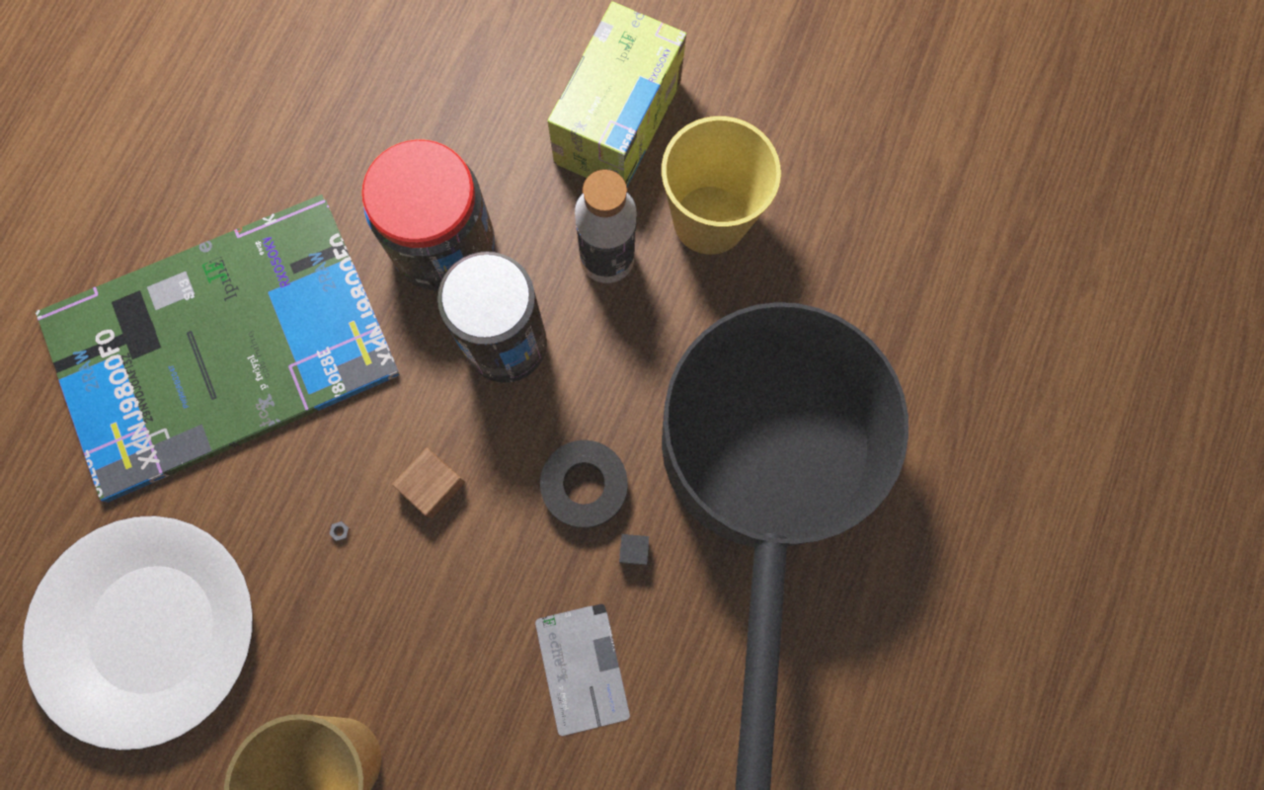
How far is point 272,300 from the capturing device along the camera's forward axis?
75.3 cm

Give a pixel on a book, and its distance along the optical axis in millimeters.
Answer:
(214, 347), 744 millimeters

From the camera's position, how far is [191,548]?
2.317ft

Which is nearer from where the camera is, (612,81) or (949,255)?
(612,81)

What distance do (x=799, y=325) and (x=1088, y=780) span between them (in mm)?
396

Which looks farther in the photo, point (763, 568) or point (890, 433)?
point (890, 433)

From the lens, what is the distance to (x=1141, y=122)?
80.9 centimetres

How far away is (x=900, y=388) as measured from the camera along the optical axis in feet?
2.156

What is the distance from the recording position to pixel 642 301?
76.8 cm

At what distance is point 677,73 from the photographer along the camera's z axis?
2.563 ft

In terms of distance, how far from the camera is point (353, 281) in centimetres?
75.7

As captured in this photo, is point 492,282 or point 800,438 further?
point 800,438

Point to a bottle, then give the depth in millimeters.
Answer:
(605, 227), 672 millimeters

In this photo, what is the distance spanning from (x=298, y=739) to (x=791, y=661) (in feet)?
1.187

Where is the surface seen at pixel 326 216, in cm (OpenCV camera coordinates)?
(-25.0, -14.6, 76.9)

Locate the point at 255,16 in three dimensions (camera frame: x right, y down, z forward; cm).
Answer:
(-32.8, -33.0, 82.1)

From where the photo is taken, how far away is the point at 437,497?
706mm

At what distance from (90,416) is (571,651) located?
41.4 centimetres

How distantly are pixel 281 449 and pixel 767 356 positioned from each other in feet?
1.282
